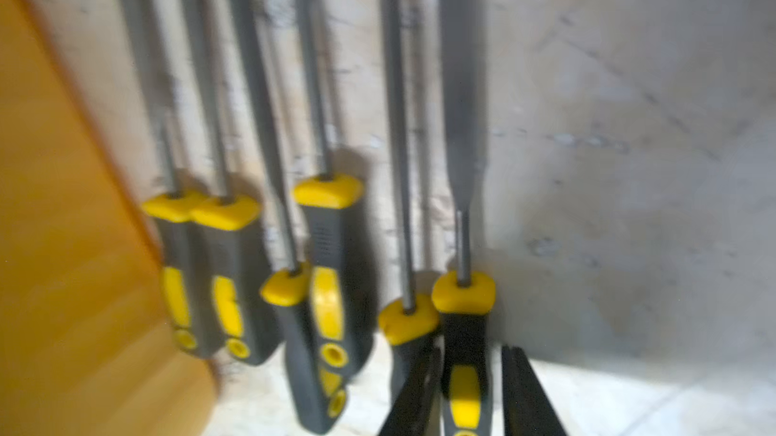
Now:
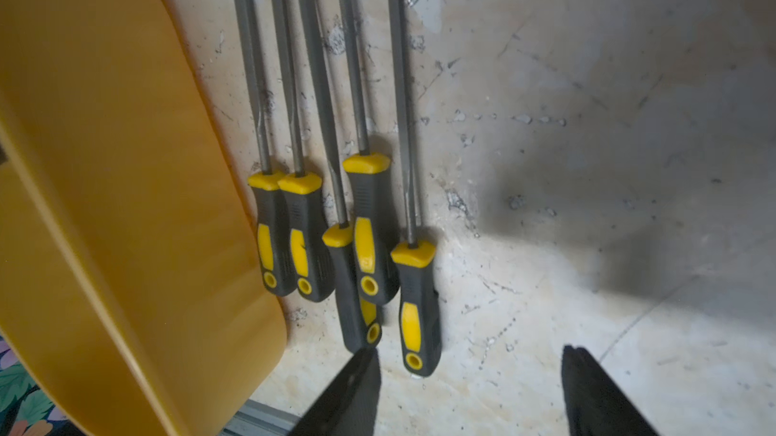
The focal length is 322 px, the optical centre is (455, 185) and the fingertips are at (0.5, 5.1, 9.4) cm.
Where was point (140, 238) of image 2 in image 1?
out of view
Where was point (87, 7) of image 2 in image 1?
out of view
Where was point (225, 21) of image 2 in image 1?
out of view
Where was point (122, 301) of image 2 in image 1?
out of view
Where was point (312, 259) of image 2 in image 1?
[249, 315]
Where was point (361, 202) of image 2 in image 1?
[320, 245]
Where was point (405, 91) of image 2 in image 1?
[390, 90]
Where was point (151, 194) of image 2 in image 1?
out of view
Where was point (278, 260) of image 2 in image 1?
[197, 315]
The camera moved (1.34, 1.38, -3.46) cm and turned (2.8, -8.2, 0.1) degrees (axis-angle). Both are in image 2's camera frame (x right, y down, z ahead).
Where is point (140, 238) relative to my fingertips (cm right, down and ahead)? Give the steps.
In image 1: out of view, so can't triangulate
Depth ≈ 12.2 cm
Right of the camera = (x - centre x) * depth / focal length = (140 - 455) * 12.2 / 322 = -11.9 cm
Down from the camera = (y - centre y) * depth / focal length = (238 - 185) * 12.2 / 322 = 2.0 cm
From the fingertips = (right, down, depth) - fingertips = (-11.9, 2.0, 12.2) - (0.5, 5.1, 9.4) = (-12.4, -3.1, 2.8) cm
Between the fingers? no
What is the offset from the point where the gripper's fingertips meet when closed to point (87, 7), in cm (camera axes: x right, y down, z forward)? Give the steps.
In image 1: out of view, so can't triangulate
Depth ≈ 11.5 cm
Right of the camera ≈ -13.3 cm
Down from the camera ≈ -5.9 cm
From the fingertips = (right, down, depth) - fingertips = (-13.3, -5.9, 11.5) - (0.5, 5.1, 9.4) = (-13.8, -11.0, 2.1) cm
Between the fingers? no
